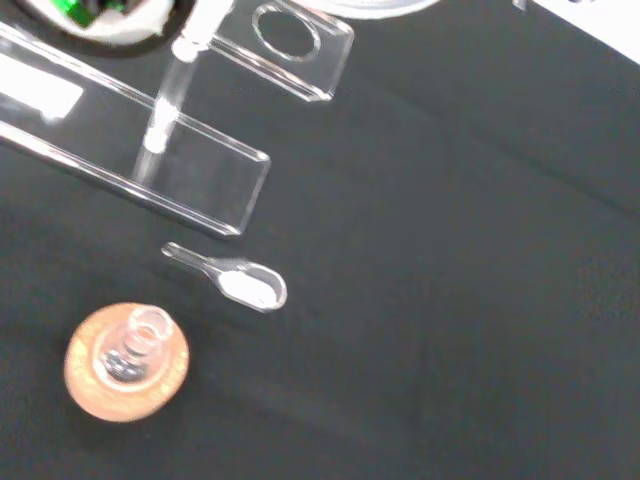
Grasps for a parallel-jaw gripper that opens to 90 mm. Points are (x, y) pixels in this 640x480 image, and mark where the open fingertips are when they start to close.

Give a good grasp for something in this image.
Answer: [[93, 305], [195, 358]]

